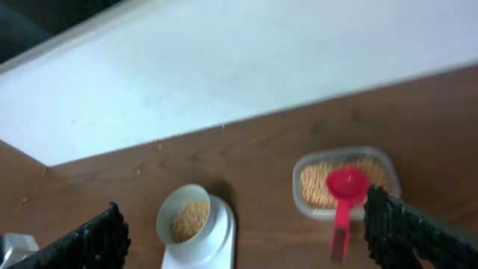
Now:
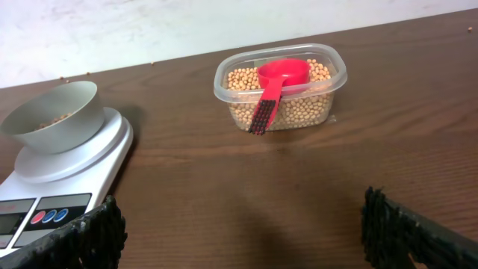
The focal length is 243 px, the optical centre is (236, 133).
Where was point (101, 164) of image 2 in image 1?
[223, 250]
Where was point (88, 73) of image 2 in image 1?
[173, 136]
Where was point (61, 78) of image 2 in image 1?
[154, 141]
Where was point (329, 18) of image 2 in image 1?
[380, 76]
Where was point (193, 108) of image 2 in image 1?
[272, 188]
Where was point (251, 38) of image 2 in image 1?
[306, 99]
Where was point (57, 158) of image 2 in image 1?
[194, 249]
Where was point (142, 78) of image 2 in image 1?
[220, 145]
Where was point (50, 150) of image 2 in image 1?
[190, 245]
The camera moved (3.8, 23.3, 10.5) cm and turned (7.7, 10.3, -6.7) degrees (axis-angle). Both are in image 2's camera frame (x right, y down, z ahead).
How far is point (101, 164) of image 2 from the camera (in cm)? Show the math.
Match in image 1: (223, 250)
Lens distortion: small
Without the rotation = (223, 250) rotated by (-7.7, -10.3, 6.7) degrees = (158, 293)
Disparity in y = 293 − 164 = 129 px
Pixels from centre = 293 − 133 = 160 px
Depth = (focal length × move down − pixels from centre × move ahead) / disparity = (243 × 23.3 − 160 × 10.5) / 129 = (5661.9 − 1680) / 129 = 3981.9 / 129 = 30.9 cm
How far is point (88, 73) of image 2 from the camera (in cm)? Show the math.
Match in image 1: (173, 136)
Lens distortion: small
Without the rotation = (173, 136) rotated by (-7.7, -10.3, 6.7) degrees = (121, 160)
Disparity in y = 160 − 73 = 87 px
Pixels from centre = 160 − 133 = 27 px
Depth = (focal length × move down − pixels from centre × move ahead) / disparity = (243 × 23.3 − 27 × 10.5) / 87 = (5661.9 − 283.5) / 87 = 5378.4 / 87 = 61.8 cm
